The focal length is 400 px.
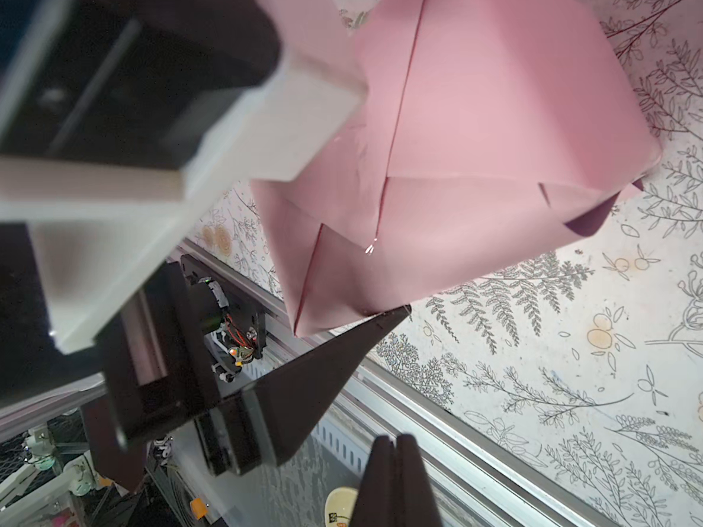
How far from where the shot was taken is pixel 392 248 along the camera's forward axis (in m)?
0.13

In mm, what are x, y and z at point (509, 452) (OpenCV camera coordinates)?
(114, 126, 285)

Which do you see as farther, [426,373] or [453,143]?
[426,373]

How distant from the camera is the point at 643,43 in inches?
6.40

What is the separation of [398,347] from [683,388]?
197mm

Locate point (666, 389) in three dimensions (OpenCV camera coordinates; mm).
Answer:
(166, 62, 196)

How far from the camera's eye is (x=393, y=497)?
76 mm

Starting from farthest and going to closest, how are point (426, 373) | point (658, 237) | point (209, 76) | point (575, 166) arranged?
point (426, 373)
point (658, 237)
point (575, 166)
point (209, 76)

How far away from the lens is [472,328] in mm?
278

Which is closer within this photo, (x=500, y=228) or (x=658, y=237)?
(x=500, y=228)

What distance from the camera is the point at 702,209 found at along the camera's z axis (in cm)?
16.4

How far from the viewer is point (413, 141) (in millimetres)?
109

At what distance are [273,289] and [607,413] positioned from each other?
1.119ft

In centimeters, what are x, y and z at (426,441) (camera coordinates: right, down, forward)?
(6.5, 13.9, 34.3)

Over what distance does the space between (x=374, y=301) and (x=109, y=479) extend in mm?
1099

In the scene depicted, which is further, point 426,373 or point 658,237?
point 426,373

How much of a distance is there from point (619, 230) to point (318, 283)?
0.16 m

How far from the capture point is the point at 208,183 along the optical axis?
0.06 m

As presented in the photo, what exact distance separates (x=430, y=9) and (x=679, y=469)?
0.822 ft

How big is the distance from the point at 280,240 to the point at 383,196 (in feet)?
0.22

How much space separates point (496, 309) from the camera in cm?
26.0

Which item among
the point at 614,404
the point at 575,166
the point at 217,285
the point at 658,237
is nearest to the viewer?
the point at 575,166

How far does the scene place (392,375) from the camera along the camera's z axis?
14.03 inches
